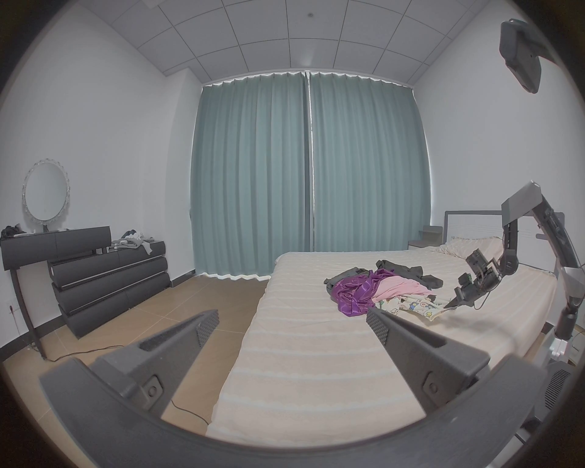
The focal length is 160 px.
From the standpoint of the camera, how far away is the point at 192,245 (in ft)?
6.345

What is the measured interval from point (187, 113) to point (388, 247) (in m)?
3.222

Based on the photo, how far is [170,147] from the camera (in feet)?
4.597

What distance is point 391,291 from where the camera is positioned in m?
0.531

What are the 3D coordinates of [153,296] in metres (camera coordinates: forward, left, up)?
(1.246, 1.443, -0.651)

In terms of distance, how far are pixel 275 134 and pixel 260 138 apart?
0.189m

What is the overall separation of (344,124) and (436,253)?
6.031 feet

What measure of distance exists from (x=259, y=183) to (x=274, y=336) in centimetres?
171.9

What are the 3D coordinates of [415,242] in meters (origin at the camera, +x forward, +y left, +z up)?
(1.804, -1.691, -0.117)

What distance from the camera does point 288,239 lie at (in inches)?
74.11

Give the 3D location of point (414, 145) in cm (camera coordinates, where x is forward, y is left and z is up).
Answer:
(167.4, -173.1, 124.4)

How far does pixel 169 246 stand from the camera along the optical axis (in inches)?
59.82

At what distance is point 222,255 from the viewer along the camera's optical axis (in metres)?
1.968

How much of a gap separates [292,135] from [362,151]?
88.0cm

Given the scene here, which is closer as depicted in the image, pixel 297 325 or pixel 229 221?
pixel 297 325

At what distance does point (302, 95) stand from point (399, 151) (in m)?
1.495

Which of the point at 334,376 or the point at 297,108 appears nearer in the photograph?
the point at 334,376

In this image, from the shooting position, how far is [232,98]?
171.6 cm

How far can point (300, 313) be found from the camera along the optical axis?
0.541 metres

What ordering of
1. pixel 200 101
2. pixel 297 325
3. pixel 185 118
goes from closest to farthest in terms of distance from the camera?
pixel 297 325
pixel 185 118
pixel 200 101

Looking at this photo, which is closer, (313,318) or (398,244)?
(313,318)

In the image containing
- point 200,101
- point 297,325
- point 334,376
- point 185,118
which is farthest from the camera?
point 200,101

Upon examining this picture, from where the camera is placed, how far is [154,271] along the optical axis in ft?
4.225
